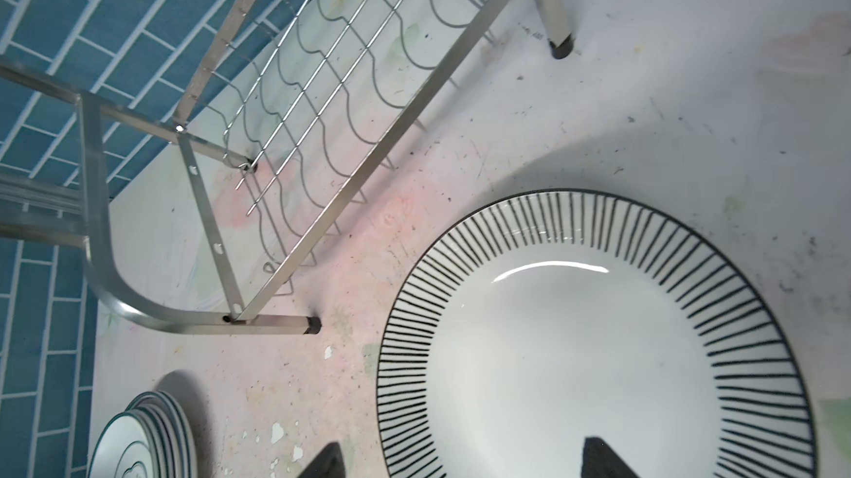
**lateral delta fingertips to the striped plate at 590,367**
8cm right

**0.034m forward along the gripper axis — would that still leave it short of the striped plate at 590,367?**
Yes

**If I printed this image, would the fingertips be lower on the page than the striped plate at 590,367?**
Yes

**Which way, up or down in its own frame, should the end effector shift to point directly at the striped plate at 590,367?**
Down

